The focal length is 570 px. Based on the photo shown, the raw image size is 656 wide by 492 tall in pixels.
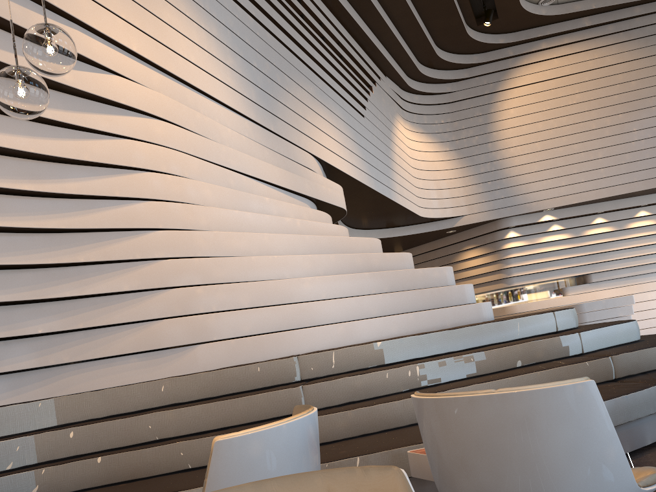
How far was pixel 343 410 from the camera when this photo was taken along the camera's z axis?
10.8 ft

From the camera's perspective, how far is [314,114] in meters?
6.28

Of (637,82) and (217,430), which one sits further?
(637,82)

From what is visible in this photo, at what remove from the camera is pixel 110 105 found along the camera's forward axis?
340cm

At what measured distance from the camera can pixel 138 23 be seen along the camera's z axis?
370cm

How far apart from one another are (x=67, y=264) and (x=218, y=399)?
1.15m

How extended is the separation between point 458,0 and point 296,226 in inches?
260

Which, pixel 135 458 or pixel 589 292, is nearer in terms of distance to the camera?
pixel 135 458

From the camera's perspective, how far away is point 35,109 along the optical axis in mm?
1922

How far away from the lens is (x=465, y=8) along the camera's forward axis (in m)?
9.79

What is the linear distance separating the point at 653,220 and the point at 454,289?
830 centimetres

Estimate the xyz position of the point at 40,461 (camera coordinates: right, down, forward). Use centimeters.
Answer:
(-157, 117, 299)

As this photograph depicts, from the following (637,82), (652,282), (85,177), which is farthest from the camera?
(652,282)

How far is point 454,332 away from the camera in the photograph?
4.08m

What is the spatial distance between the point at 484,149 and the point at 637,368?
7533 mm

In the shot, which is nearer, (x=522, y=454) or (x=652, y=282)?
(x=522, y=454)

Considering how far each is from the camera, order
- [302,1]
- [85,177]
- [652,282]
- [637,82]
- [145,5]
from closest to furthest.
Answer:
[85,177], [145,5], [302,1], [637,82], [652,282]

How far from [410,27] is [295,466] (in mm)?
8852

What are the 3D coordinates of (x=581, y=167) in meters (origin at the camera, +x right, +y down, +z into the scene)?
(4.59, -1.41, 10.60)

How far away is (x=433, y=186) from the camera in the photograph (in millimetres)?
10754

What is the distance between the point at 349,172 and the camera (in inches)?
275

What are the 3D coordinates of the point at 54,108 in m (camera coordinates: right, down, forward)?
(-1.44, -0.72, 3.09)

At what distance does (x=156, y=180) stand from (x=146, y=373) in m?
1.17
